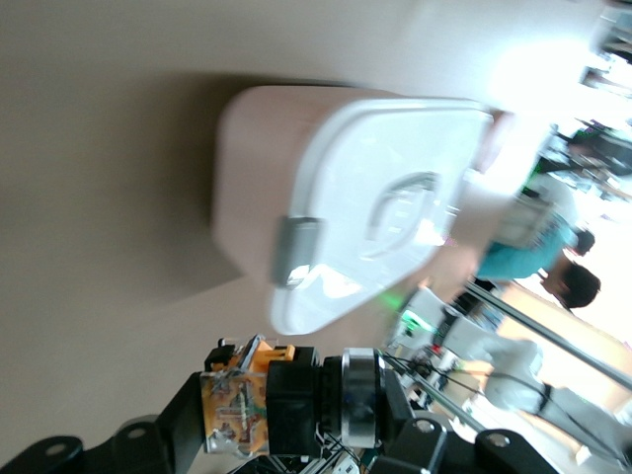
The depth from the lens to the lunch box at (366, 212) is 0.354 m.
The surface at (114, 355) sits 0.423 m from the camera.
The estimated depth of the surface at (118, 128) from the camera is 0.310 m.
